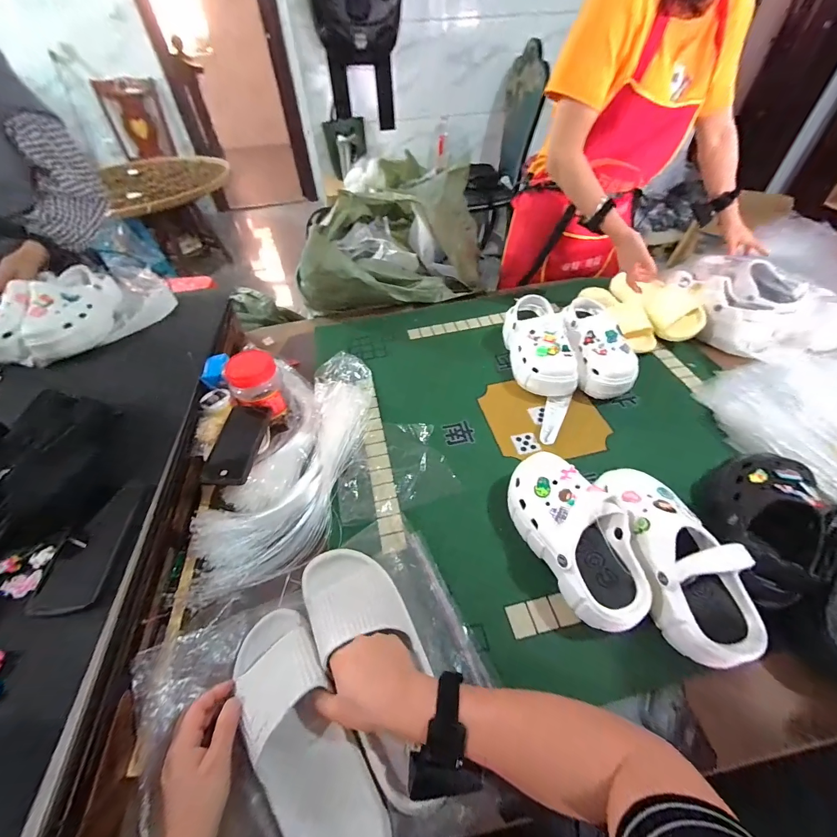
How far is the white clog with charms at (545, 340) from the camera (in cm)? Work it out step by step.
Edge pixels: (526, 295), (554, 397)
Real size ≈ 22.1 cm
Apparent size = sqrt((554 - 526)^2 + (397 - 295)^2) = 106 px
Focal length ≈ 370 px
Depth = focal length * real size / apparent size = 370 * 22.1 / 106 = 77.1 cm
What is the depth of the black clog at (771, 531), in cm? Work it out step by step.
Edge pixels: (727, 459), (814, 589)
Real size ≈ 21.6 cm
Apparent size = sqrt((814 - 727)^2 + (589 - 459)^2) = 156 px
Depth = focal length * real size / apparent size = 370 * 21.6 / 156 = 51.2 cm
